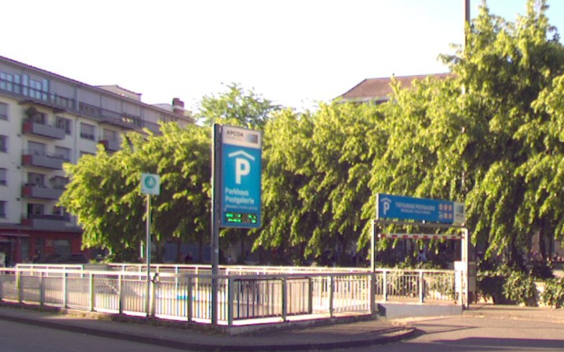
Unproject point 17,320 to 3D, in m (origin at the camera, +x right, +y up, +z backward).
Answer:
(-6.19, -3.40, -18.03)

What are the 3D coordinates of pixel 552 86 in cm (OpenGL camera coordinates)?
(705, 230, -1806)

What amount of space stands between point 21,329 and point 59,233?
56.6 meters

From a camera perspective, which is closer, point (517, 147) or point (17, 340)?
point (17, 340)

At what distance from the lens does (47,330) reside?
16.8 m

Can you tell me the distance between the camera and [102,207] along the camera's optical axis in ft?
122

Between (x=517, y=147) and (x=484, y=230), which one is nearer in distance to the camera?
(x=517, y=147)

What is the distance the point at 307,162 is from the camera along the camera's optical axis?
2858cm

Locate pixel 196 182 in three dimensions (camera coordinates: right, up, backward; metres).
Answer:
(-3.76, -0.34, -33.88)

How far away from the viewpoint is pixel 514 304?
766 inches

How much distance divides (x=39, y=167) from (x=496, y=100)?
186 ft

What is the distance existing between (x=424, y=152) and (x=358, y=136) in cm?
552

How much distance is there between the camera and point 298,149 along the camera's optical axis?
29.9 m

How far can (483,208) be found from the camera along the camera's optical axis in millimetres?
19744

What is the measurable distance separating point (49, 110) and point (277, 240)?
47092 millimetres

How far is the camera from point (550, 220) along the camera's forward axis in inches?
715

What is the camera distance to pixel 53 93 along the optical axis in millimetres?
73380

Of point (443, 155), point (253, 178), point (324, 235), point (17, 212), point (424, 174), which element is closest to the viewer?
point (253, 178)

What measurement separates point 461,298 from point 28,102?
57883 millimetres

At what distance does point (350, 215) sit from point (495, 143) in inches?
342

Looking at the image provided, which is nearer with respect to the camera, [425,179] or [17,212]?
[425,179]

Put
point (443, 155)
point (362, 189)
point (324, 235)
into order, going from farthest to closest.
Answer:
point (324, 235) → point (362, 189) → point (443, 155)

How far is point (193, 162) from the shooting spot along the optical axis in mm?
34517
